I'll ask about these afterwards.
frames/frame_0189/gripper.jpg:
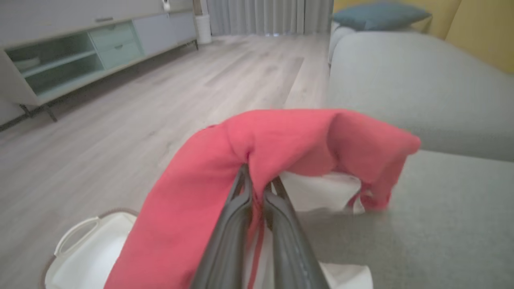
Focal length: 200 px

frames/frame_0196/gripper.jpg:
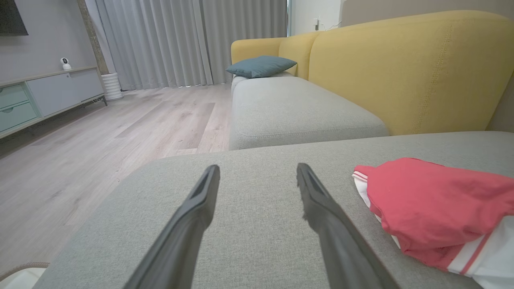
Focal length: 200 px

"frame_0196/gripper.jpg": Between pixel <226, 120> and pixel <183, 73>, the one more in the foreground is pixel <226, 120>.
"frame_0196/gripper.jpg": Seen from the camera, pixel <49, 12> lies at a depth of 206 centimeters.
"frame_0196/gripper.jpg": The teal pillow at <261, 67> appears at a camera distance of 163 centimeters.
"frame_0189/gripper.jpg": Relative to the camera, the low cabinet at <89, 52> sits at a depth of 145 centimeters.
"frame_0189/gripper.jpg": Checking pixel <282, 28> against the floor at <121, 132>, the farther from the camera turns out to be pixel <282, 28>.
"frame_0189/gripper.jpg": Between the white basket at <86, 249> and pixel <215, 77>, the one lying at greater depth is pixel <215, 77>.
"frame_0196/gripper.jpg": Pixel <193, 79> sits 351 centimeters from the camera.
